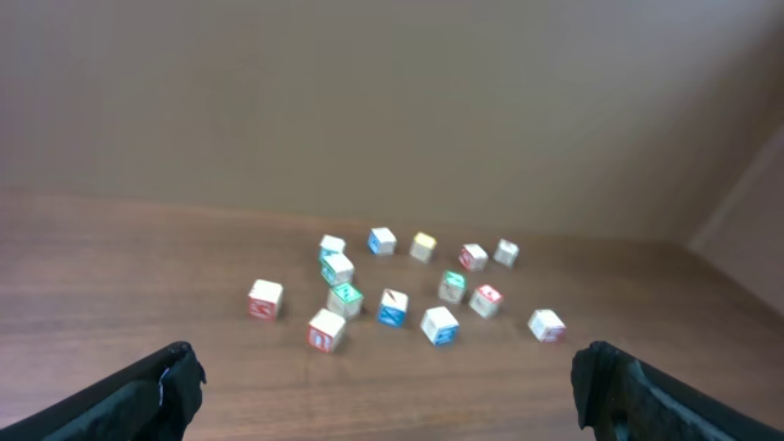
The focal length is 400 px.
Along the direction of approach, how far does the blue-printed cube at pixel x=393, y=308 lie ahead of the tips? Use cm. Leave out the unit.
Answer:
31.9
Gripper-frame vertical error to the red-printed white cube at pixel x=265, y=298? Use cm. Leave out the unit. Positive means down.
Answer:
+20.1
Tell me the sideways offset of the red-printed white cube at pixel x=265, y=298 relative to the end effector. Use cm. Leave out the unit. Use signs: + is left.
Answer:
+14.3
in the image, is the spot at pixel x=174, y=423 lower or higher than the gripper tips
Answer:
lower
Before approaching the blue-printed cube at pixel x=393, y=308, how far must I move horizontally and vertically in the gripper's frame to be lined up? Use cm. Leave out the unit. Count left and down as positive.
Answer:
(-0.1, +23.7)
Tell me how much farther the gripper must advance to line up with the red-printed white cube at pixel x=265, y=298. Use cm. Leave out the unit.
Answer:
29.1
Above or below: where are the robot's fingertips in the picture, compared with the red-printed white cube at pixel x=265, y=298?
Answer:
below
